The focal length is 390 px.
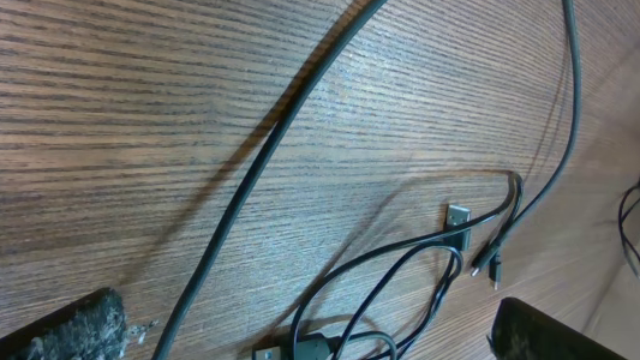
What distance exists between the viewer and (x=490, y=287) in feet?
1.106

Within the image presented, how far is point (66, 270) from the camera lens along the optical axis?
10.6 cm

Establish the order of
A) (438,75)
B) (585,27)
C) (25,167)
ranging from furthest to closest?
(585,27), (438,75), (25,167)

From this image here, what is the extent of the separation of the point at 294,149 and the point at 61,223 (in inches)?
2.90

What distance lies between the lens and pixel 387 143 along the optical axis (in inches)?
6.69

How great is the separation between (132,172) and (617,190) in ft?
1.847

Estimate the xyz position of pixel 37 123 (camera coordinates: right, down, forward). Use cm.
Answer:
(-6.5, -1.3, 8.8)

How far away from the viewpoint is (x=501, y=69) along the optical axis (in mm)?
202

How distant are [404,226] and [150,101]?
145 millimetres

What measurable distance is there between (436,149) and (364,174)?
0.049 meters

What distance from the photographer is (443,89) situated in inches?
7.03

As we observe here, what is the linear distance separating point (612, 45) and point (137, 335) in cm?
34.9

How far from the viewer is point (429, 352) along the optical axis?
1.013 ft

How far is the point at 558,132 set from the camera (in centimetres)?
28.9

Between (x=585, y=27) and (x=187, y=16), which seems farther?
(x=585, y=27)

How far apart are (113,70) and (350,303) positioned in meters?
0.158

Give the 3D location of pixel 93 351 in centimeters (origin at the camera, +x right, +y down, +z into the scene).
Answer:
(-4.9, 3.7, 8.3)

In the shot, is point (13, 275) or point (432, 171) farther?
point (432, 171)

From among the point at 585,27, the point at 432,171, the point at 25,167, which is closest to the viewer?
the point at 25,167

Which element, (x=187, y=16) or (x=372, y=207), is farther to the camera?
(x=372, y=207)

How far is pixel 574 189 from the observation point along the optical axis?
0.370 m

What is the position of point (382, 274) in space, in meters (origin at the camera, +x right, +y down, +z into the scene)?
(0.034, 0.051, 0.213)

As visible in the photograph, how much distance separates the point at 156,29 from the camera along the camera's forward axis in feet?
0.313
